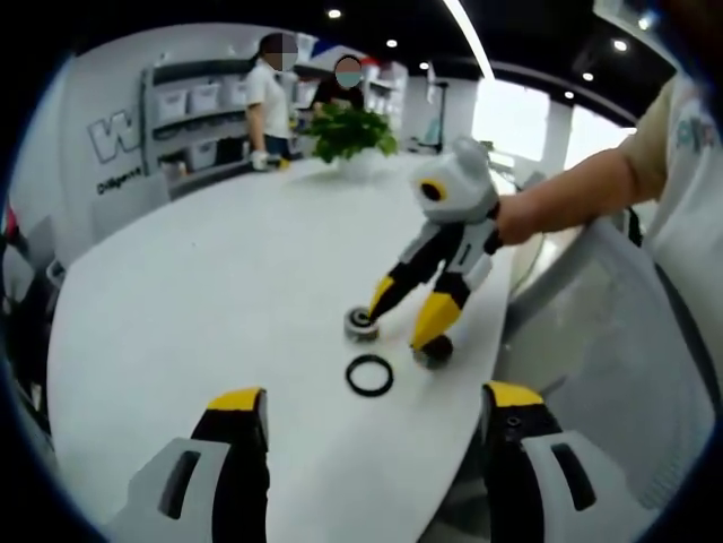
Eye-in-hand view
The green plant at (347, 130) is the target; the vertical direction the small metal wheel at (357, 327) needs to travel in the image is up.
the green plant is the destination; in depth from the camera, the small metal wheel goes farther
